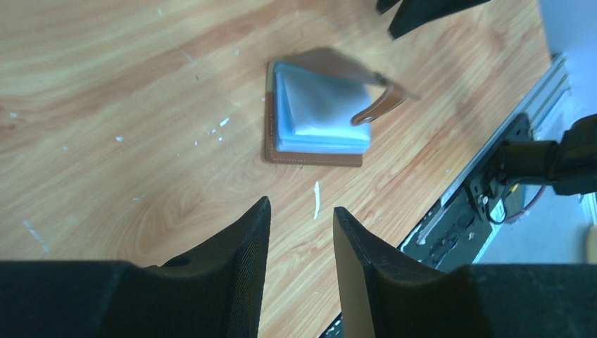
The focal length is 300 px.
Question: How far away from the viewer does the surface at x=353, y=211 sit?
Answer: 30.2 centimeters

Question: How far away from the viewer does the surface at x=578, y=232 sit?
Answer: 64.8 centimeters

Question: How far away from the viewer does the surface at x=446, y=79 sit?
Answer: 37.7 centimeters

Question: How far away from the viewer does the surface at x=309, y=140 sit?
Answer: 24.2 centimeters

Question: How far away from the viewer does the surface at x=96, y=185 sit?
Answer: 18.7 centimeters

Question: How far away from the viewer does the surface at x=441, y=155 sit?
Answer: 37.5 centimeters

